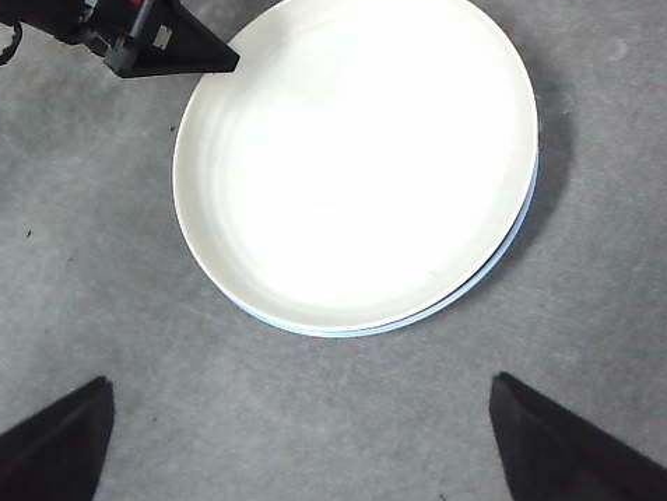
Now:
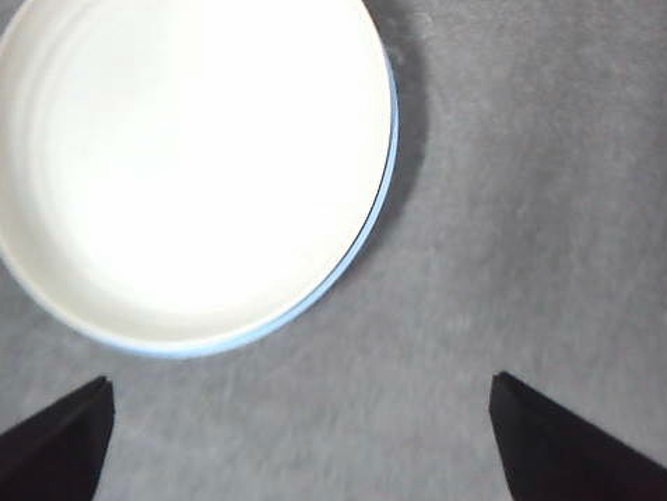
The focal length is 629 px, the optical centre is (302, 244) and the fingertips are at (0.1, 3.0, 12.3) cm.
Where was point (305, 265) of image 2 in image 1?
[431, 279]
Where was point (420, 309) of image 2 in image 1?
[531, 339]
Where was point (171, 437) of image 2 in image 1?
[286, 411]
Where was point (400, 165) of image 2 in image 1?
[532, 213]
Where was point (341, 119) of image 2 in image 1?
[483, 166]
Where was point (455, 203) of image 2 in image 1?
[576, 253]
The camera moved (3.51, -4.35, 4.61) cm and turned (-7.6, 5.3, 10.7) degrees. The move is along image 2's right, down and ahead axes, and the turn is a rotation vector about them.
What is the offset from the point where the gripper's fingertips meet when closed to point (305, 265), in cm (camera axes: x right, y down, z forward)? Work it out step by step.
Match in image 1: (431, 279)
Lens distortion: small
With the camera's turn undone = (431, 279) rotated by (7.6, -5.3, -10.7) degrees = (368, 177)
Parallax in y = 177 - 265 = -88 px
Pixels from centre = 177 - 244 = -67 px
Depth = (focal length × move down - pixels from centre × move ahead) / parallax = (629 × (-4.35) - (-67) × 4.61) / (-88) = (-2736.15 - (-308.87)) / (-88) = -2427.28 / (-88) = 27.6 cm
Right of the camera = (x - centre x) × depth / focal length = (305 - 302) × 27.6 / 629 = 0.1 cm
Down from the camera = (y - centre y) × depth / focal length = (265 - 244) × 27.6 / 629 = 0.9 cm
Offset = (right, down, depth) - fingertips = (0.1, 0.9, 27.6) - (0.1, 3.0, 12.3) = (0.0, -2.1, 15.3) cm
Would the fingertips close on that exact spot? no
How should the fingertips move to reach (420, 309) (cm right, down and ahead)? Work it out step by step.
Match in image 1: (531, 339)
Lens distortion: small
With the camera's turn undone = (531, 339) rotated by (7.6, -5.3, -10.7) degrees = (471, 217)
Parallax in y = 217 - 309 = -92 px
Pixels from centre = 217 - 244 = -27 px
Depth = (focal length × move down - pixels from centre × move ahead) / parallax = (629 × (-4.35) - (-27) × 4.61) / (-92) = (-2736.15 - (-124.47)) / (-92) = -2611.68 / (-92) = 28.4 cm
Right of the camera = (x - centre x) × depth / focal length = (420 - 302) × 28.4 / 629 = 5.3 cm
Down from the camera = (y - centre y) × depth / focal length = (309 - 244) × 28.4 / 629 = 2.9 cm
Offset = (right, down, depth) - fingertips = (5.3, 2.9, 28.4) - (0.1, 3.0, 12.3) = (5.2, -0.1, 16.1) cm
Would the fingertips close on that exact spot? no
